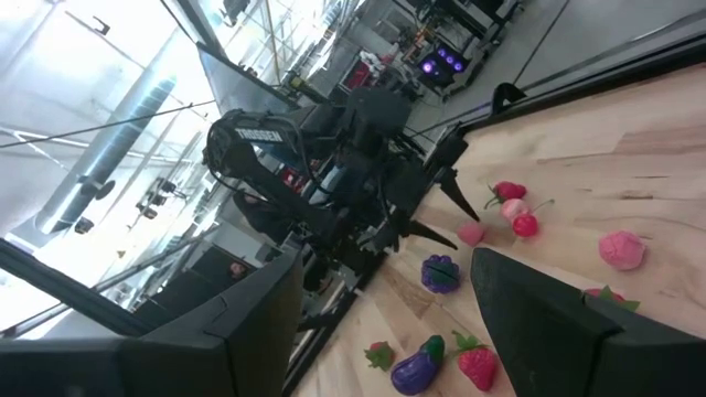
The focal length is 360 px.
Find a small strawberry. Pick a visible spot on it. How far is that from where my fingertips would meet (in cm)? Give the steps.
Where the fingertips would meet: at (390, 261), depth ≈ 10.9 cm
Small strawberry: at (477, 360), depth ≈ 31.2 cm
Forward = object depth − fingertip depth = 31.2 − 10.9 = 20.3 cm
Right of the fingertips ≈ 9.6 cm
Down from the fingertips ≈ 12.1 cm
Total distance = √(forward² + right² + down²) = √(20.3² + 9.6² + 12.1²) = 25.5 cm
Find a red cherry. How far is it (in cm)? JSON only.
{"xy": [525, 225], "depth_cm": 37.7}
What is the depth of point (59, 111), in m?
3.021
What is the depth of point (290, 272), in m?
0.090
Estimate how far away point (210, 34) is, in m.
3.617
